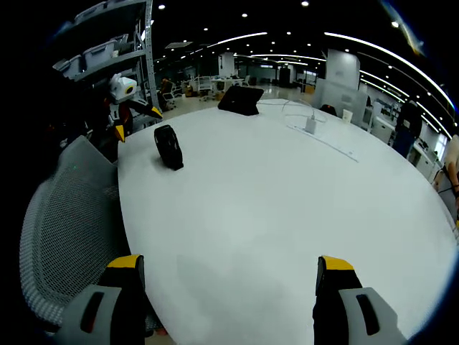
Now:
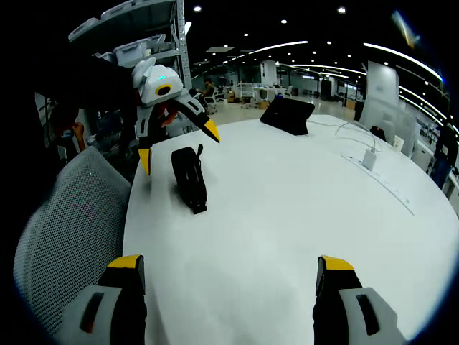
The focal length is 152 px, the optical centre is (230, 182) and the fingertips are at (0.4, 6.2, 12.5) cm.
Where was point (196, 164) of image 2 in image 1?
[174, 135]
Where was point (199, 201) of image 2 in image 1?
[178, 163]
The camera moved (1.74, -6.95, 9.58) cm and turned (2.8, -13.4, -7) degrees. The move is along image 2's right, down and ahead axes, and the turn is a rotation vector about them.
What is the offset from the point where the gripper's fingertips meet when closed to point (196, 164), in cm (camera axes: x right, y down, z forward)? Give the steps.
Same point in image 1: (174, 135)
Lens distortion: too large to triangulate
Depth ~ 25.6 cm
Right of the camera = (x - centre x) * depth / focal length = (196 - 230) * 25.6 / 152 = -5.7 cm
Down from the camera = (y - centre y) * depth / focal length = (164 - 182) * 25.6 / 152 = -3.0 cm
Offset = (right, down, depth) - fingertips = (-5.7, -3.0, 25.6) - (0.4, 6.2, 12.5) = (-6.1, -9.2, 13.1) cm
Between the fingers? no
